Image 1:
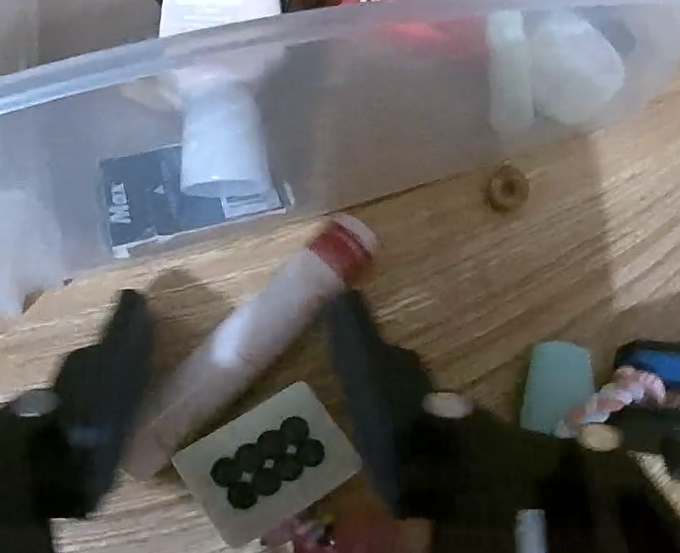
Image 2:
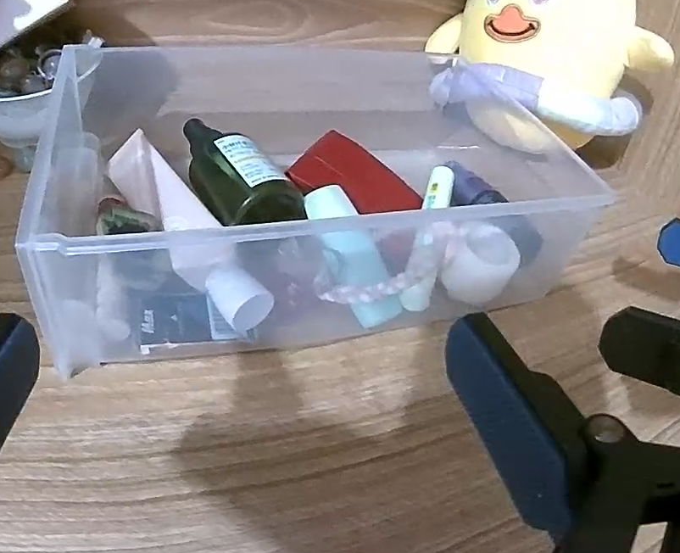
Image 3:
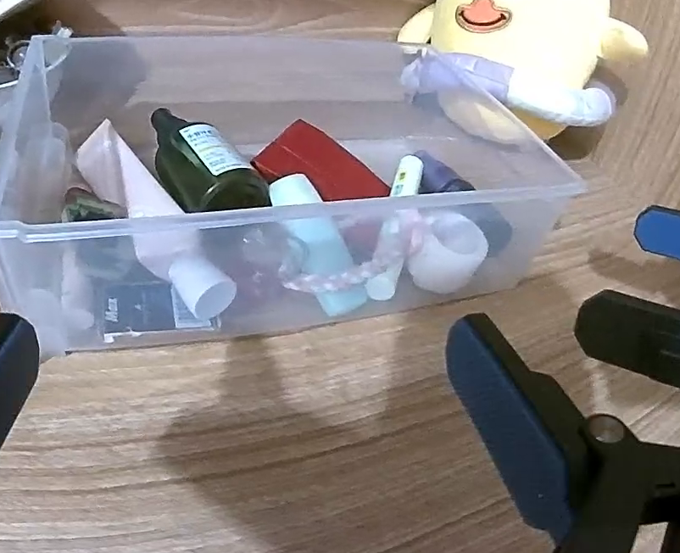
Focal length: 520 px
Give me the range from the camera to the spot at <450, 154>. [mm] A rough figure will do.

330 mm

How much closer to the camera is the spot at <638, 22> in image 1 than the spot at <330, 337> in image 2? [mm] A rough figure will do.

117 mm

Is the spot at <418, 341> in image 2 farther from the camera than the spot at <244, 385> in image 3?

Yes

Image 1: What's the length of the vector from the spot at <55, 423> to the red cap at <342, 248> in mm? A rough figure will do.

80 mm

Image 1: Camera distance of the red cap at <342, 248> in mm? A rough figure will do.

131 mm

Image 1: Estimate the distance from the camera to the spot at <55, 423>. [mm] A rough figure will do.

73 mm

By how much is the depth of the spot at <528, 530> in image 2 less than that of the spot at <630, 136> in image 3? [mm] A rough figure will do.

194 mm

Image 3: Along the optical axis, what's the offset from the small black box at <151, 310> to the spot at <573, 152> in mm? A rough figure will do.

235 mm

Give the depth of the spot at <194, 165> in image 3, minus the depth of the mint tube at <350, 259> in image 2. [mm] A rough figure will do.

41 mm

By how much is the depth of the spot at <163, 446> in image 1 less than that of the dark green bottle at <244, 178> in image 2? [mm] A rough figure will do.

130 mm

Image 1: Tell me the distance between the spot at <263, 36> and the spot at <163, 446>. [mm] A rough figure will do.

86 mm

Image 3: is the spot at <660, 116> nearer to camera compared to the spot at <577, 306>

No

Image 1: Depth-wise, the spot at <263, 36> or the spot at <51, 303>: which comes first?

The spot at <263, 36>

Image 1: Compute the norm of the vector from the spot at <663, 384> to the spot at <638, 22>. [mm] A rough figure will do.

99 mm

